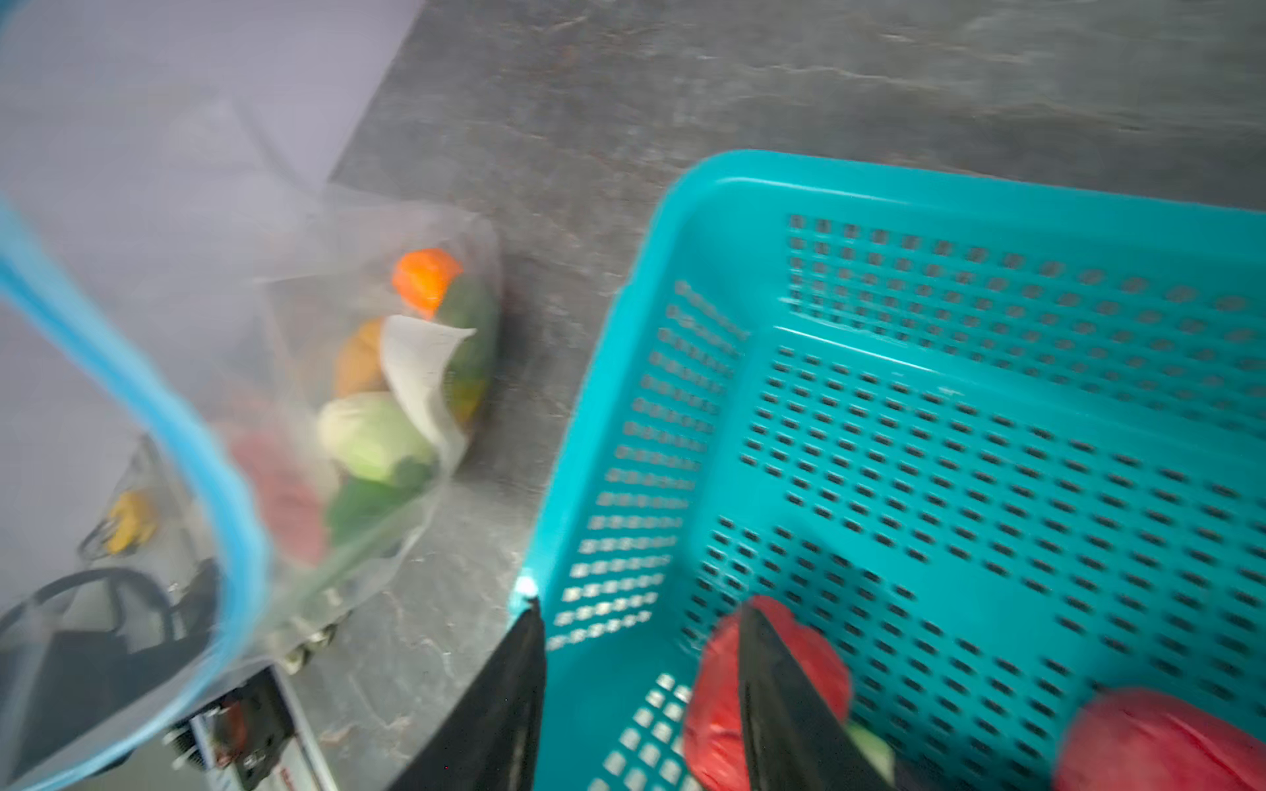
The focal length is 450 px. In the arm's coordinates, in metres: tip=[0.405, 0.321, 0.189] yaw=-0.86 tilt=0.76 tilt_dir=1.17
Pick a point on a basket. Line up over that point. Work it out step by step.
Basket: at (920, 416)
Going straight down, the gripper lands at: (753, 534)
Offset right in the picture ≈ 0.089 m
Offset up in the picture ≈ 0.058 m
Picture right, in the arm's axes = (cos(yaw), sin(yaw)) = (cos(-0.86), sin(-0.86)) = (0.652, -0.758)
Picture up, in the arm's axes = (-sin(yaw), cos(yaw)) = (0.758, 0.652)
Move = offset right · picture right + offset up · picture up = 0.089 · (0.652, -0.758) + 0.058 · (0.758, 0.652) = (0.102, -0.030) m
Goal = tip + move = (0.405, 0.321) + (0.102, -0.030) = (0.507, 0.291) m
Length of the move = √(0.102² + (-0.030)²) = 0.106 m
Lined up already (within 0.02 m)? 0.106 ≥ 0.02, so no
